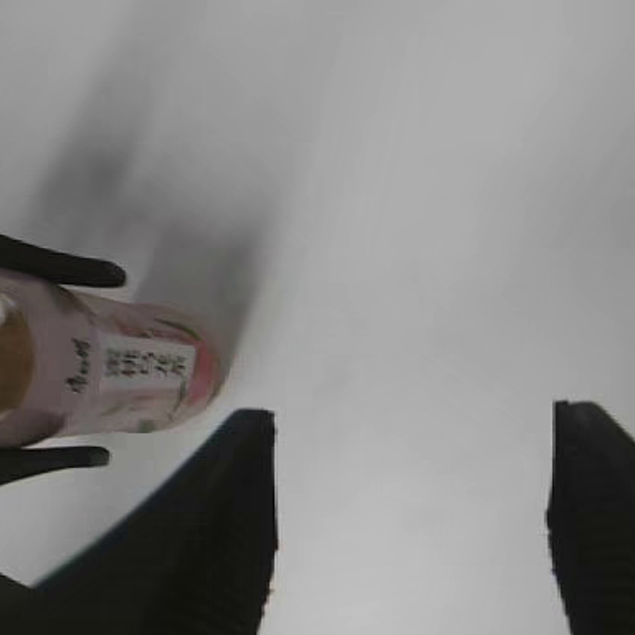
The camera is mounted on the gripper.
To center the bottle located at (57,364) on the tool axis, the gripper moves 12.0 centimetres to the left and 6.4 centimetres down.
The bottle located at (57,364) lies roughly 20.3 centimetres from the fingertips.
